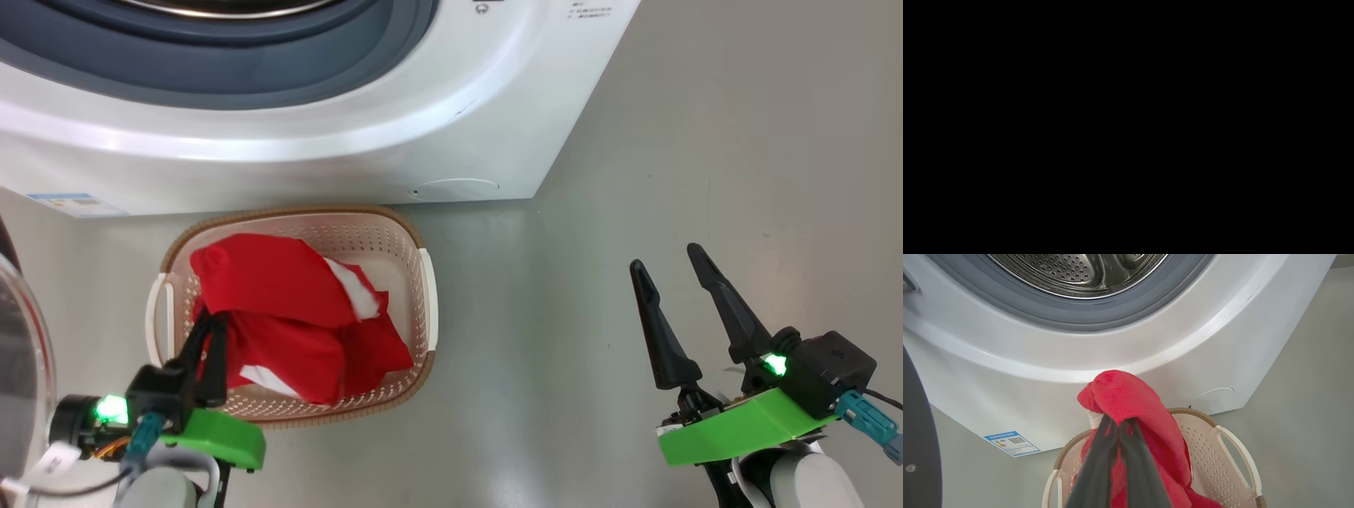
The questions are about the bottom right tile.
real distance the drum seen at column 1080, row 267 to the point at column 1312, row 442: 26.5 inches
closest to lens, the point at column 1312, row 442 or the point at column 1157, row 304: the point at column 1157, row 304
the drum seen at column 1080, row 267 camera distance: 17.4 inches
